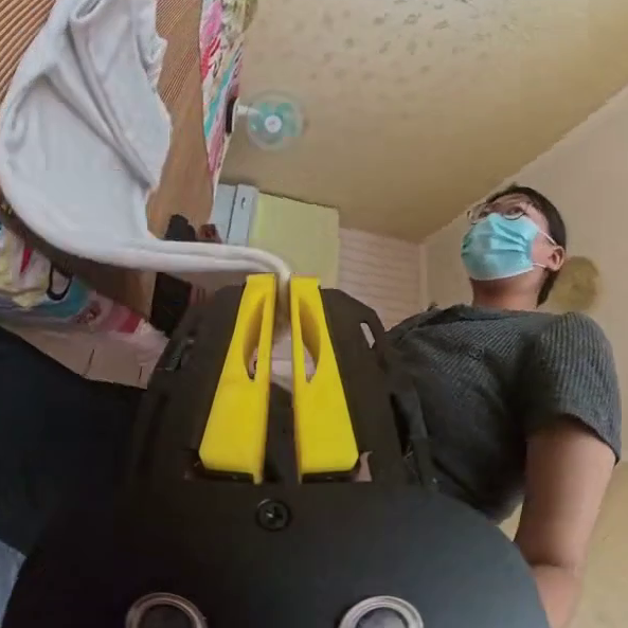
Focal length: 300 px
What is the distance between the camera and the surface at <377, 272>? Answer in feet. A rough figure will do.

about 12 ft

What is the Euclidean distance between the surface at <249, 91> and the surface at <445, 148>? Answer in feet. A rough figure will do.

about 5 ft

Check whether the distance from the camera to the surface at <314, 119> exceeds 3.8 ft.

yes

